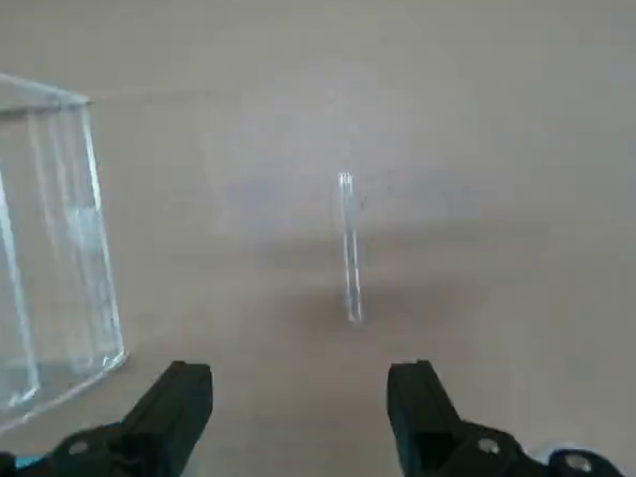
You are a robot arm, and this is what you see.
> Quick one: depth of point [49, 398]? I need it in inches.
19.7 inches.
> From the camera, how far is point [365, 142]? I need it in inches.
18.8 inches.
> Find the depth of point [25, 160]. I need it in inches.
19.5 inches.
